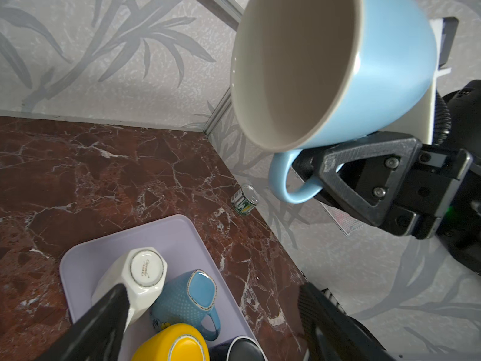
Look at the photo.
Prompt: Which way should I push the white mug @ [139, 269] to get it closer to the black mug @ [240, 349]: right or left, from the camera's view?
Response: right

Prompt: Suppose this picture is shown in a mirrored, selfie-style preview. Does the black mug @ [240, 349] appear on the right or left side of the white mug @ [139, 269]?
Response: left

